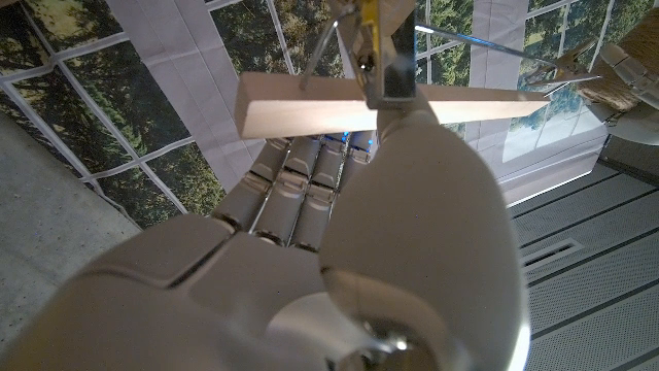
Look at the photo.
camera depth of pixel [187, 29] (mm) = 443
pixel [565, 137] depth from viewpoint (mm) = 805
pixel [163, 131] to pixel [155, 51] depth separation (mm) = 73
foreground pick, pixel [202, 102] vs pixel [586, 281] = pixel [202, 102]
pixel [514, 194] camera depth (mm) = 893
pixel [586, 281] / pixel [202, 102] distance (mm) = 1871
